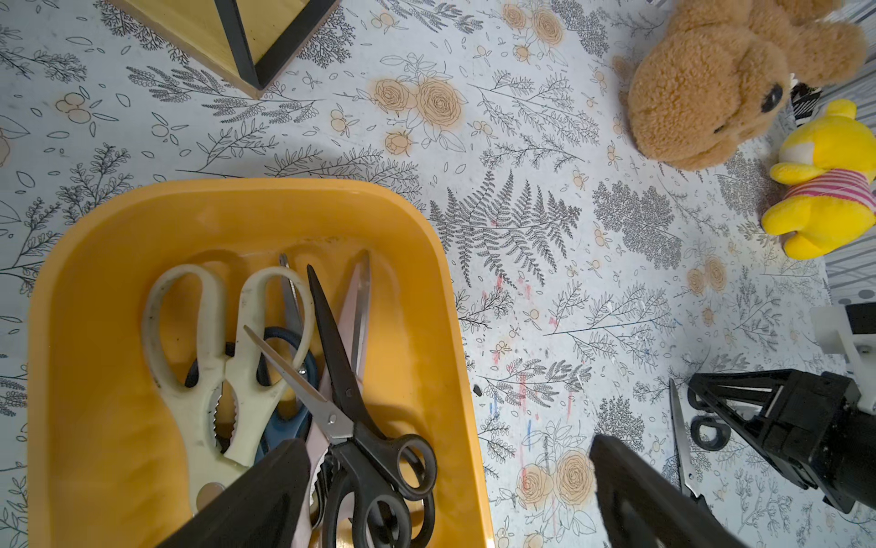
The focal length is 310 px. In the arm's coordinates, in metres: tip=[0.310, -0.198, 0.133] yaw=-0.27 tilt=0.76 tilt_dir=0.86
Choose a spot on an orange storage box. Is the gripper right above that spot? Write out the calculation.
Orange storage box: at (107, 478)
Going straight down, the gripper lands at: (375, 394)
Offset right in the picture ~ -0.116 m
Offset up in the picture ~ -0.020 m
Picture right, in the arm's axes = (cos(yaw), sin(yaw)) = (cos(-0.27), sin(-0.27)) = (0.964, -0.267)
Picture up, in the arm's axes = (-sin(yaw), cos(yaw)) = (0.267, 0.964)
Move = offset right * picture right + offset up * picture up = -0.116 * (0.964, -0.267) + (-0.020) * (0.267, 0.964) = (-0.117, 0.012) m
Target = tip + move = (0.310, -0.198) + (-0.117, 0.012) = (0.193, -0.186) m
Length of the move = sqrt((-0.117)**2 + 0.012**2) = 0.118 m
Lined up (within 0.02 m)? 0.118 >= 0.02, so no
